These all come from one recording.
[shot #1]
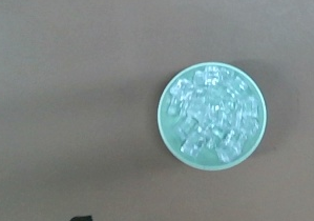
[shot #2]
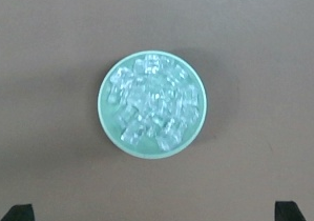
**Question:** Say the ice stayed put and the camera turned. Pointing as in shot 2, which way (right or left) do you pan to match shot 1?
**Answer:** Left

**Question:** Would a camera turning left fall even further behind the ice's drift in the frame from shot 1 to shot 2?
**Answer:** No

